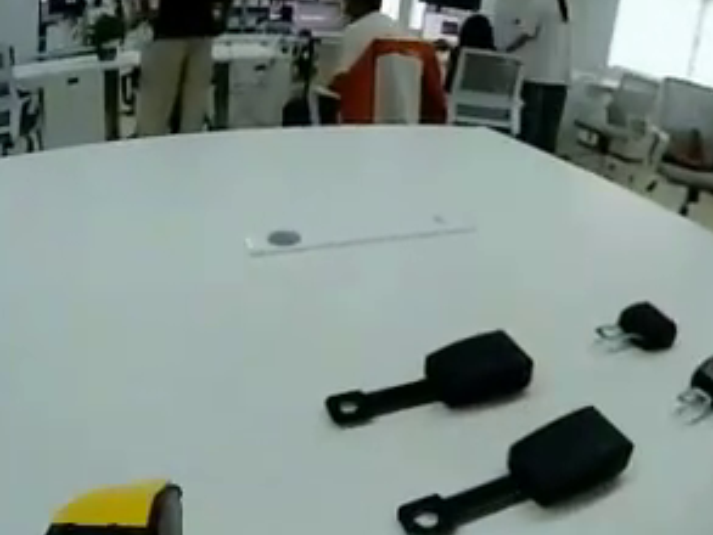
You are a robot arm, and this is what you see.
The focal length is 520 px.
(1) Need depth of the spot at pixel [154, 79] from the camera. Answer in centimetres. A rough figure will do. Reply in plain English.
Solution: Along the camera's viewing axis, the spot at pixel [154, 79] is 272 centimetres out.
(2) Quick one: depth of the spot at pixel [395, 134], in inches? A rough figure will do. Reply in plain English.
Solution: The estimated depth of the spot at pixel [395, 134] from the camera is 47 inches.
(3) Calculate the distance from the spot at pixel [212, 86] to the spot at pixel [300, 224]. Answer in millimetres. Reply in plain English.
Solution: In the real scene, the spot at pixel [212, 86] and the spot at pixel [300, 224] are separated by 2837 millimetres, point to point.
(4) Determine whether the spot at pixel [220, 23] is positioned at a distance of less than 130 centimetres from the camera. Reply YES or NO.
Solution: NO
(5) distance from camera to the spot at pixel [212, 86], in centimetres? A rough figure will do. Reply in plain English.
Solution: In this image, the depth of the spot at pixel [212, 86] is roughly 312 centimetres.
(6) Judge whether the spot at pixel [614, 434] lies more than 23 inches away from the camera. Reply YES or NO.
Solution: NO
